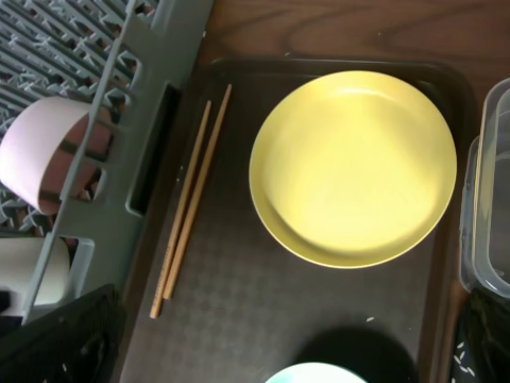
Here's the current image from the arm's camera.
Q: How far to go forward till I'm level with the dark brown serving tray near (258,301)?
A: 7.1 in along the approach axis.
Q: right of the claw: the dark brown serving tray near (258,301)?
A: no
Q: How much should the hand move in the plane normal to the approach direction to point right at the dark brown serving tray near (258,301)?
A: It's 1.2 in left and 6.2 in down.
